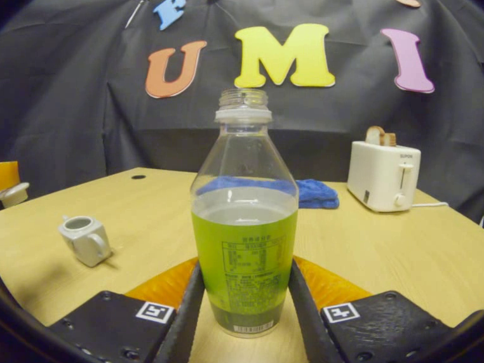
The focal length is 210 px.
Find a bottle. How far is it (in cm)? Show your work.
Location: (244, 185)
Edges: (192, 212), (296, 212)
Span in the image = 296 - 192 = 104 px
Physical span: about 5.3 cm
Depth = focal length * physical span / span in the image = 210 * 5.3 / 104 = 10.7 cm
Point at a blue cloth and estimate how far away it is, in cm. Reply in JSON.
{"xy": [317, 195], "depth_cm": 43.6}
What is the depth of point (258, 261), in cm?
10.0
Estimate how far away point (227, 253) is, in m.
0.10
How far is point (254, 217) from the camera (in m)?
0.10
